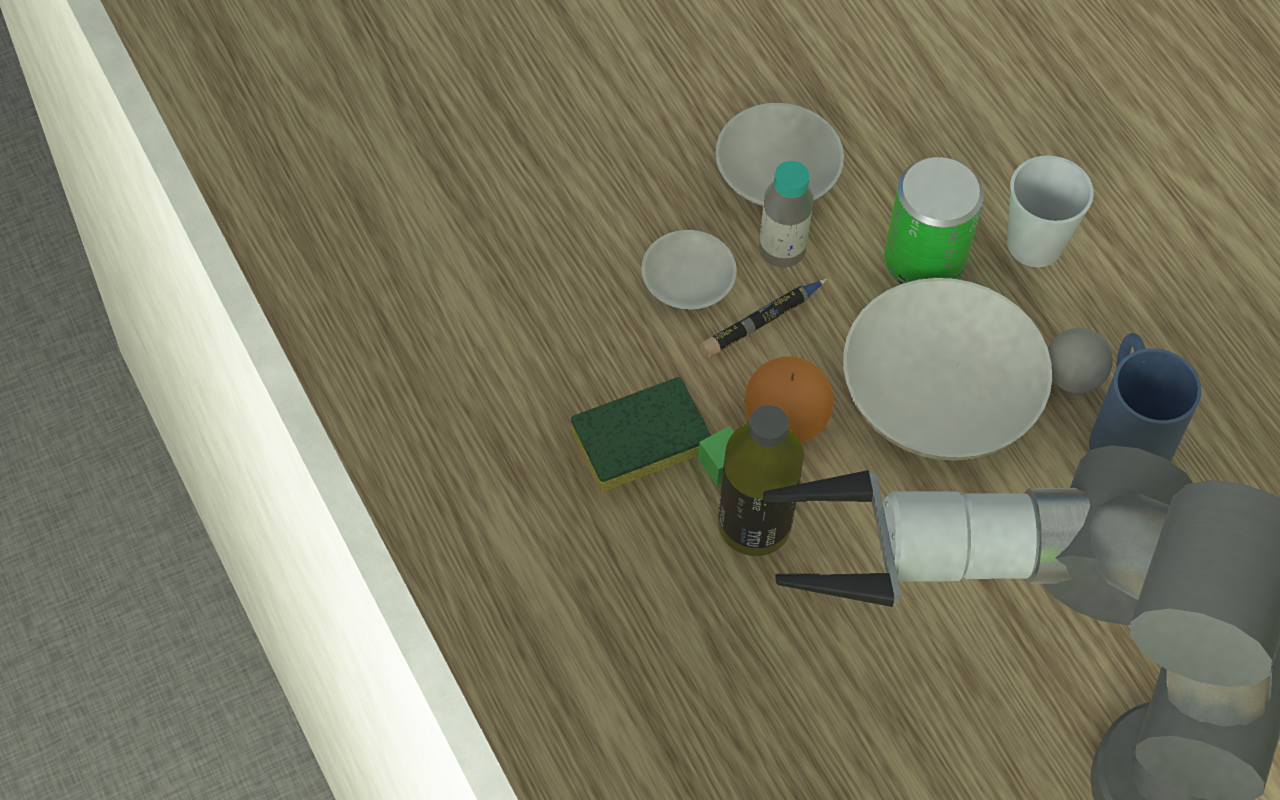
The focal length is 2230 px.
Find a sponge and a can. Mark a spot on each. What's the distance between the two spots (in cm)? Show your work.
Sponge: pixel (639, 433), depth ~ 188.5 cm
Can: pixel (933, 220), depth ~ 189.7 cm
Offset across the image ~ 30.8 cm
Depth offset = 189.7 - 188.5 = 1.2 cm
Distance = sqrt(offset across the image**2 + depth offset**2) = sqrt(30.8**2 + 1.2**2) = 30.8 cm
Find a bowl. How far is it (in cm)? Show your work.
Location: (776, 143)
Opposite edges: (716, 159), (842, 146)
Size in pixels = sqrt((842 - 716)**2 + (159 - 146)**2) = 127 px
Physical size ~ 11.6 cm
Distance = focal length * physical size / size in pixels = 2230 * 11.6 / 127 = 203.7 cm
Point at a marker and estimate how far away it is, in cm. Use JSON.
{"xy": [758, 319], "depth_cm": 195.6}
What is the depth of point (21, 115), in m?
2.832
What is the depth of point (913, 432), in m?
1.912
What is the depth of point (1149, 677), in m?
1.809
